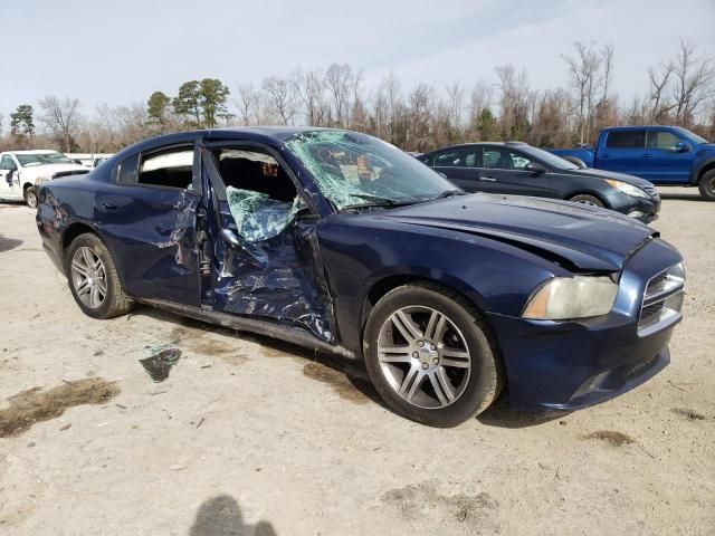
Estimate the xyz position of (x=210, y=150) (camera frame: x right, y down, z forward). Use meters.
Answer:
(-1.01, -0.81, 3.70)

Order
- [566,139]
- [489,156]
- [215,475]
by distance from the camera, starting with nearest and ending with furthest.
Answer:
1. [215,475]
2. [489,156]
3. [566,139]

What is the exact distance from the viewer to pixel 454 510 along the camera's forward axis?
2195mm

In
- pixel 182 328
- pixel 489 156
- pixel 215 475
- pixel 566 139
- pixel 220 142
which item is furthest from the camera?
pixel 566 139

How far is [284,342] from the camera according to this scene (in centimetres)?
403

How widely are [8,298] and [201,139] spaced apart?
3.16m

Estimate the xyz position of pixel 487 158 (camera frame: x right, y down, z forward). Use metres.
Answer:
(2.14, -1.81, 8.90)

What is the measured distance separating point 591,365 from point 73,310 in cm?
446

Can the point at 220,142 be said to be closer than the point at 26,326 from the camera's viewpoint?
Yes

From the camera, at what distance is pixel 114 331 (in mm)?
4379

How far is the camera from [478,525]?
211 cm

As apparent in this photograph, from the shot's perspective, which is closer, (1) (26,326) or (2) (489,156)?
(1) (26,326)

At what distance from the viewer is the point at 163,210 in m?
3.87

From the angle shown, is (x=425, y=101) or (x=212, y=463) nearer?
(x=212, y=463)

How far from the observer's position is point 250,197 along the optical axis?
3699 millimetres

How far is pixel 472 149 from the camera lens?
914 cm

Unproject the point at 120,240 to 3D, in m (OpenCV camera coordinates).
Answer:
(-1.84, -0.21, 4.18)

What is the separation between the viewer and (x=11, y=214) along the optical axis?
1255 cm

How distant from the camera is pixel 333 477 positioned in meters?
2.44

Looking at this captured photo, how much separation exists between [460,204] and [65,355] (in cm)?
298

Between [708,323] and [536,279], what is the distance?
8.72 feet

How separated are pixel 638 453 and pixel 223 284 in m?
2.58

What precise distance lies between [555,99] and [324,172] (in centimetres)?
4346
